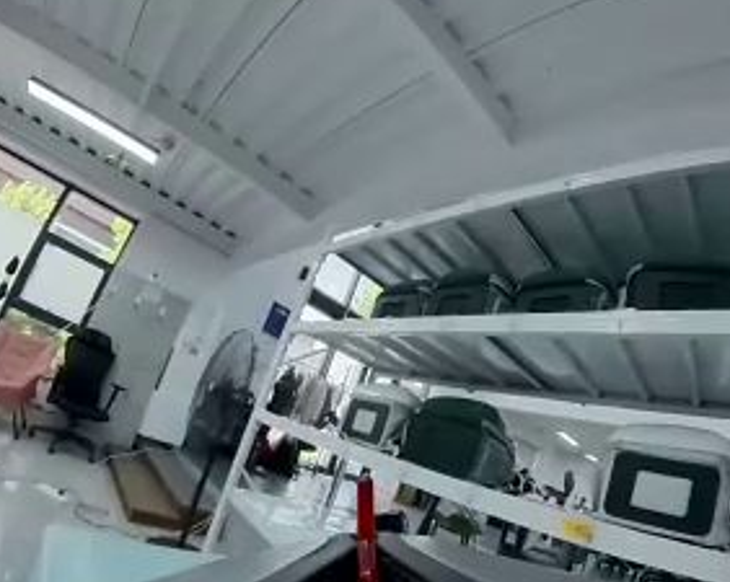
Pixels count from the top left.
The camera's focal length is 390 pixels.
1. Range to the point at (337, 94), in m?
Estimated at 2.35 metres.
2. Range to the point at (135, 497), in m?
Estimated at 2.31 metres.
3. Range to the point at (120, 122), in m?
Estimated at 3.21 metres.
4. Range to the point at (513, 291), in m?
Estimated at 1.18 metres.
5. Range to the point at (29, 510), in m?
Estimated at 1.56 metres.
6. Range to the point at (482, 466), in m?
Estimated at 1.03 metres.
7. What's the camera's distance to the point at (275, 244), in m?
Its depth is about 4.08 metres.
